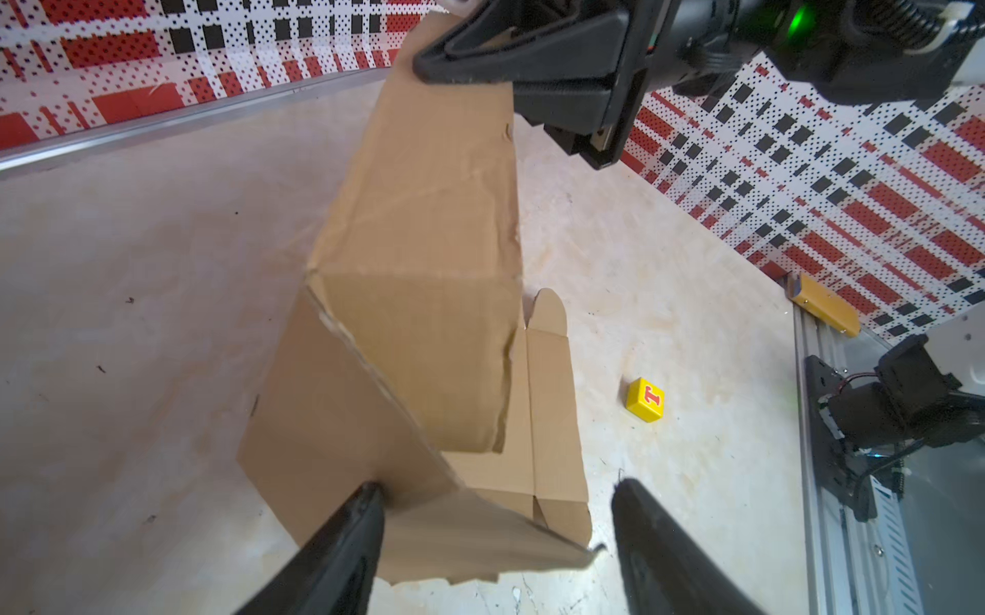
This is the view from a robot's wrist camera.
**Question:** Scanning this image right to left, as in Arabic, would you reach the yellow cube at (644,398) after or before the centre?
**Answer:** before

**Question:** Would a sideways shift to the camera's left take the gripper toward or away from the yellow cube at (644,398)?
**Answer:** away from

